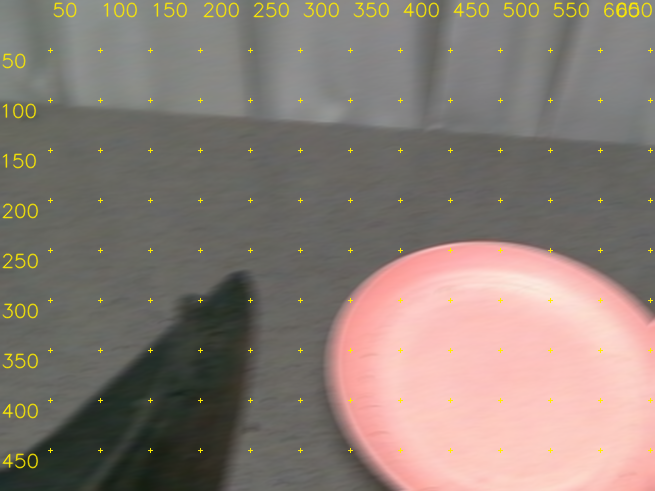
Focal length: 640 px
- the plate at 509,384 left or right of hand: right
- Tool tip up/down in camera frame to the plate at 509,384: down
